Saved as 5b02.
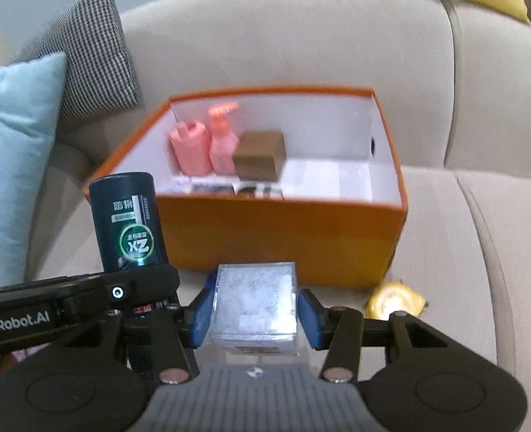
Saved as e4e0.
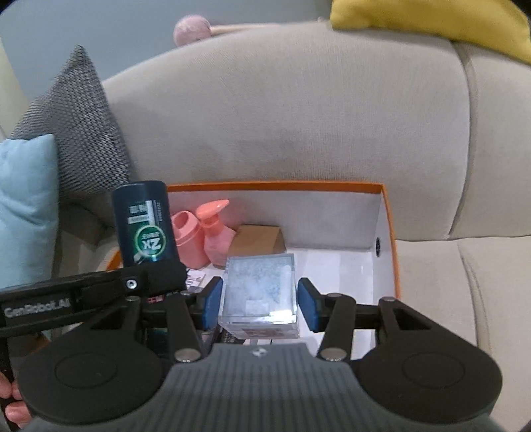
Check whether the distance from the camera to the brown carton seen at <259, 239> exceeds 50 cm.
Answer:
no
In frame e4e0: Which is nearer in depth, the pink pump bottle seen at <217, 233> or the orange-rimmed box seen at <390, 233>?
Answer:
the orange-rimmed box
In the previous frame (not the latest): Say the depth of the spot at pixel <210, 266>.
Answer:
28.0 cm
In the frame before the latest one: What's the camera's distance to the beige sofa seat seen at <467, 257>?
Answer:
27.3 cm
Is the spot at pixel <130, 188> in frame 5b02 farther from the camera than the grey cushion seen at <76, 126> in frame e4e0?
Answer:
no
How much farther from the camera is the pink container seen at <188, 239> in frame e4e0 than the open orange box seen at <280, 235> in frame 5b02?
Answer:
7.9 cm
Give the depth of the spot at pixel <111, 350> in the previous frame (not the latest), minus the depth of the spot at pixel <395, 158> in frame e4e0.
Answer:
-21.3 cm
